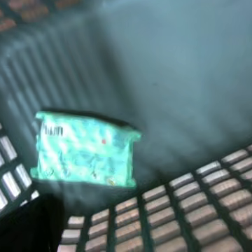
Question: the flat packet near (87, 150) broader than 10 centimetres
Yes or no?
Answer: no

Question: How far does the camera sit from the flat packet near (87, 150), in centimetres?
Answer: It's roughly 25.8 centimetres from the lens.

